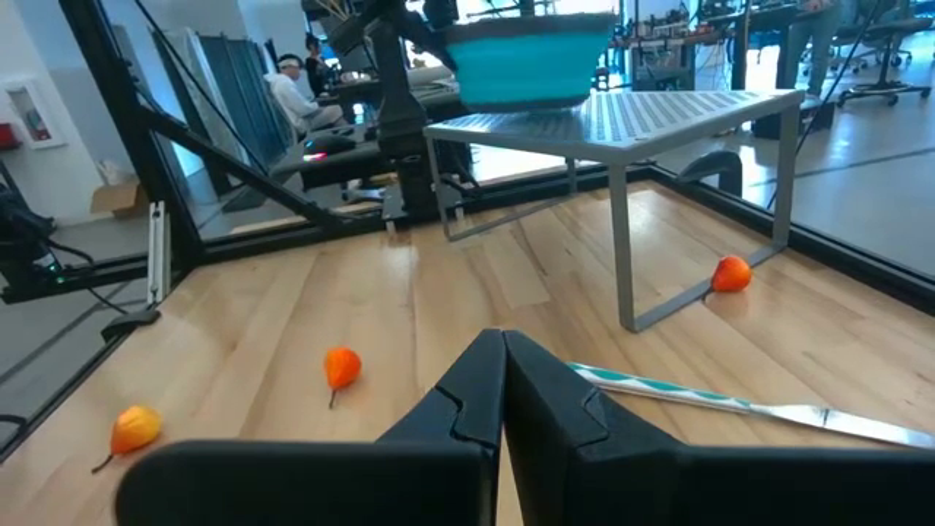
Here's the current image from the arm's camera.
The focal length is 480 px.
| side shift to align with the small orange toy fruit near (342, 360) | left by 10.9 centimetres |
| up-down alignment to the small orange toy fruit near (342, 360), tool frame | down by 15.1 centimetres |
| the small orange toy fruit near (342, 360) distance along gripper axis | 23.7 centimetres |
